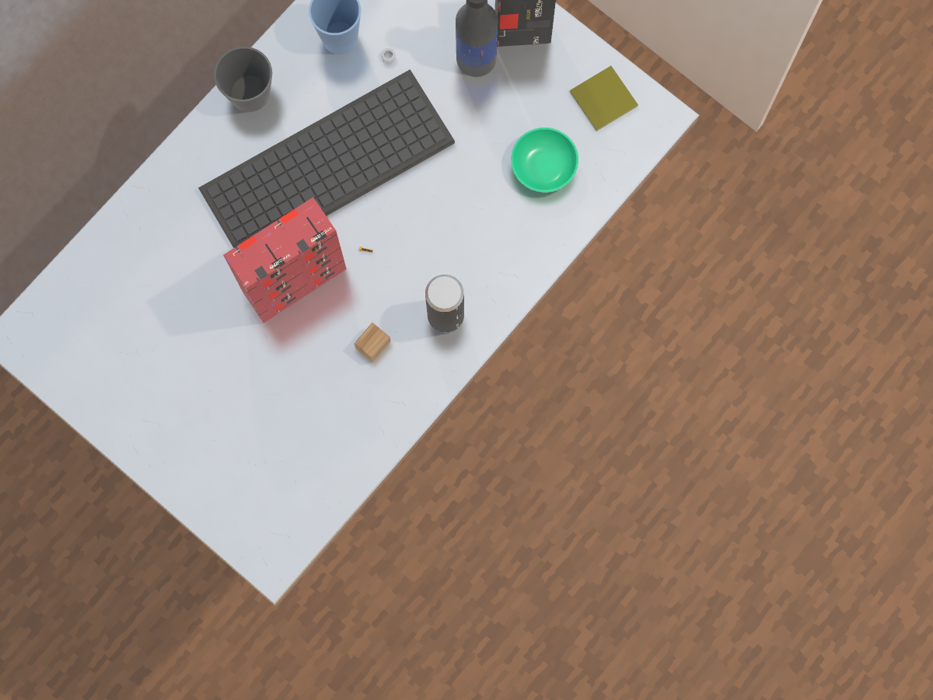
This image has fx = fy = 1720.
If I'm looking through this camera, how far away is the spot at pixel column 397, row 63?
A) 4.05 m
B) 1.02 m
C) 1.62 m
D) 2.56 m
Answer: D
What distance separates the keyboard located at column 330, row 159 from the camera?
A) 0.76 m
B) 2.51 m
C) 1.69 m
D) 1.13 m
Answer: B
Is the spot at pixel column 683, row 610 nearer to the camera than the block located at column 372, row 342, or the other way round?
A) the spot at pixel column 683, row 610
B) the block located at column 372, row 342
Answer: B
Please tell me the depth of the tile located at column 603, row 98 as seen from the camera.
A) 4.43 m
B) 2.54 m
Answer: B
